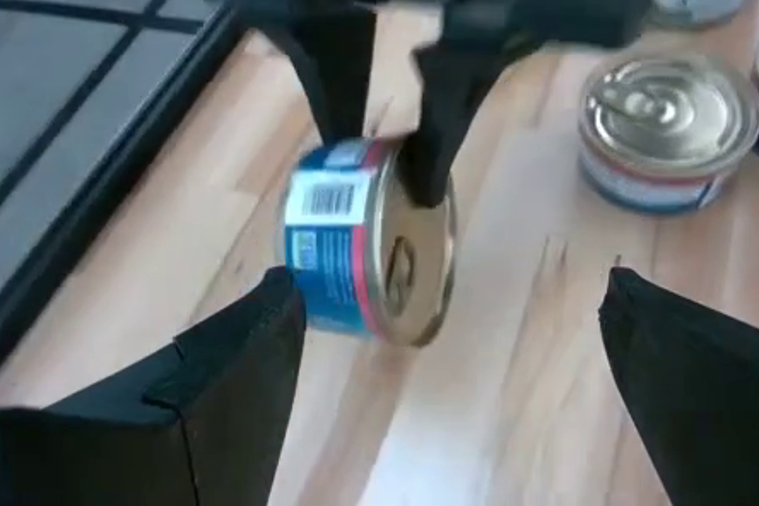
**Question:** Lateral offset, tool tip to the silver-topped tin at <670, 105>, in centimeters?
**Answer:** Right by 12.7 cm.

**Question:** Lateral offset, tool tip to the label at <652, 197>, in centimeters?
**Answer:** Right by 11.6 cm.

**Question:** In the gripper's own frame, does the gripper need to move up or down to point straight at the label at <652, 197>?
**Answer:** Down.

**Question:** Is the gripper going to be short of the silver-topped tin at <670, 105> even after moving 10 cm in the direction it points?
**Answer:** Yes.

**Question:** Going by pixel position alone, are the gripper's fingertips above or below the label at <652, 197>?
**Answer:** Below.

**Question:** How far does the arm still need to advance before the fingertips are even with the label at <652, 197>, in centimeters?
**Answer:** 16.6 cm.

